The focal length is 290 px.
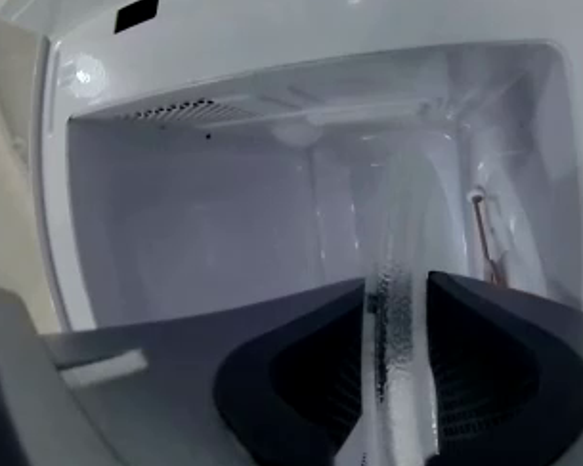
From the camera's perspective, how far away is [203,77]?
0.078 metres

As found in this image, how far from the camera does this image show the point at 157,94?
9.6 centimetres

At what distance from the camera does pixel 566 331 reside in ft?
0.175

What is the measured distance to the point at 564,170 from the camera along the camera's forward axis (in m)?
0.048

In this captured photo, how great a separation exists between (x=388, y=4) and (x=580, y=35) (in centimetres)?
4.8

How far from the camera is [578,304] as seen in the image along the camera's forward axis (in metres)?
0.052

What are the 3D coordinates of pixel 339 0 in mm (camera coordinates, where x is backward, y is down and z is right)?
(-56, -55, 7)

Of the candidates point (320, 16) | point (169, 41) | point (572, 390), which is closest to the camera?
point (572, 390)

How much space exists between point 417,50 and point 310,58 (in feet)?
0.091

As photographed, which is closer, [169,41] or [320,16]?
[320,16]

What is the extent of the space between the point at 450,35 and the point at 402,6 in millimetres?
14

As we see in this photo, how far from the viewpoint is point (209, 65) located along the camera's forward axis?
7.7 cm

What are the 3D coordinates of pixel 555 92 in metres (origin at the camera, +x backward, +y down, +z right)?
(-0.043, -0.031, 0.061)

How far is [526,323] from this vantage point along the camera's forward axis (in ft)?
0.205

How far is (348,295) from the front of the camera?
4.21 inches

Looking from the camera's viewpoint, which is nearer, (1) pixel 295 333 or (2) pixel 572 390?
(2) pixel 572 390

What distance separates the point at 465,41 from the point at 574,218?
53 mm

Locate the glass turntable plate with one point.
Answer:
[388,264]
